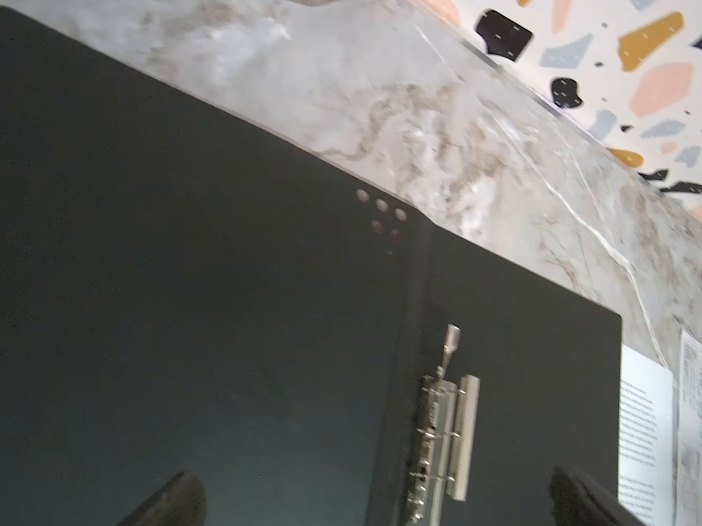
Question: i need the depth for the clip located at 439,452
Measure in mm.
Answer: 209

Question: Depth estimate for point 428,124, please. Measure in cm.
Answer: 28.1

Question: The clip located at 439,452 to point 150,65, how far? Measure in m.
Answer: 0.264

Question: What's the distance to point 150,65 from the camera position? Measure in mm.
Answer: 205

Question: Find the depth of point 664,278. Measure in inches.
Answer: 15.3

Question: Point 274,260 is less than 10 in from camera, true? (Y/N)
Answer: Y.

